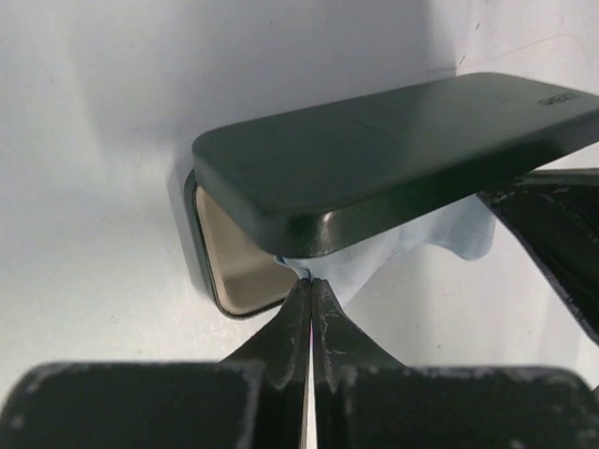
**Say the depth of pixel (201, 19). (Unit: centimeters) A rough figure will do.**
15cm

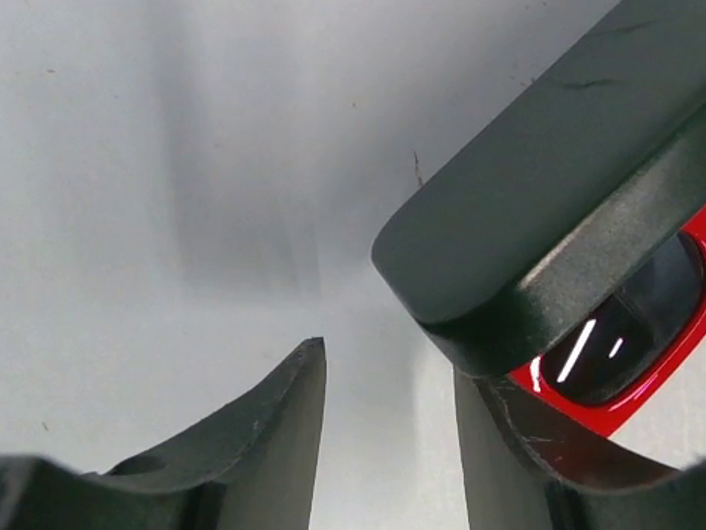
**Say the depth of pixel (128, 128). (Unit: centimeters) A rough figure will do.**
16cm

